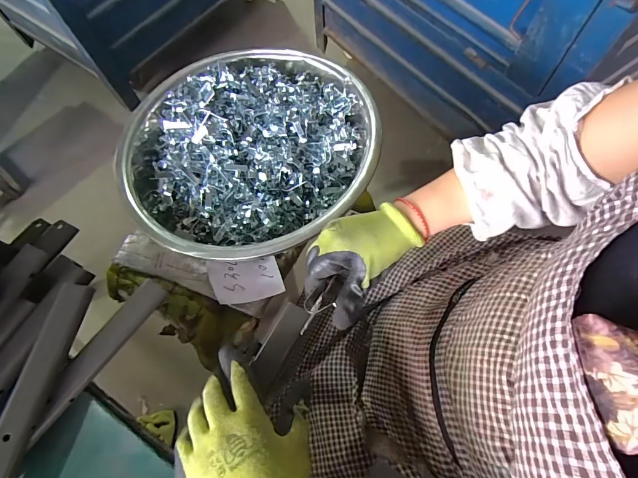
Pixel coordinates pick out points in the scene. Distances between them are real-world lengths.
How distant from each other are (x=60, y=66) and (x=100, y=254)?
1.057 metres

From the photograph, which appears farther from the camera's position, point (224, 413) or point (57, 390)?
point (57, 390)

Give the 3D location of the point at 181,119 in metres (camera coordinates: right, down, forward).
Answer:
(-0.203, -0.175, 0.501)

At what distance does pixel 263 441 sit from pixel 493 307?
0.764 ft

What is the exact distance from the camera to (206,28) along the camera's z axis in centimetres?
156.3

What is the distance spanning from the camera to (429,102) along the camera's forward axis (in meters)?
1.110

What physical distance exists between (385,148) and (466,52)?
1.576 ft

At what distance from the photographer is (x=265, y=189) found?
1.620 ft

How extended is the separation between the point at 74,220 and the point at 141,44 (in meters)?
0.735

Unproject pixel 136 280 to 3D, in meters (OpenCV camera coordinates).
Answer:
(-0.287, 0.065, 0.537)

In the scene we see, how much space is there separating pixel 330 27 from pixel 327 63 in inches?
38.03

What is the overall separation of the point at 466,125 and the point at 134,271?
3.160 feet

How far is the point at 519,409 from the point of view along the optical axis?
199 millimetres

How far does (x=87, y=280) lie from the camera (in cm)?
37.0

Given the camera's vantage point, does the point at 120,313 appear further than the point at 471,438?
Yes

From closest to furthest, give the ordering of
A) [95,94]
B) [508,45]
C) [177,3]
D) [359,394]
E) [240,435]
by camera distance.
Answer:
[240,435] < [359,394] < [508,45] < [177,3] < [95,94]

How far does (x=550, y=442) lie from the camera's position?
0.170 meters

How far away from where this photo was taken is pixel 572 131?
0.301 m

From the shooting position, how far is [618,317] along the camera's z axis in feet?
0.548

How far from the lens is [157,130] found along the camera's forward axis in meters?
0.577

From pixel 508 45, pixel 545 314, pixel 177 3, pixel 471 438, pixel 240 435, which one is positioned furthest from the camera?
pixel 177 3

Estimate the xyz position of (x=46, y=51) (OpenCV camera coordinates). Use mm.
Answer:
(-1372, -945, 1716)

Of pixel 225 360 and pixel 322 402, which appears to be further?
pixel 322 402
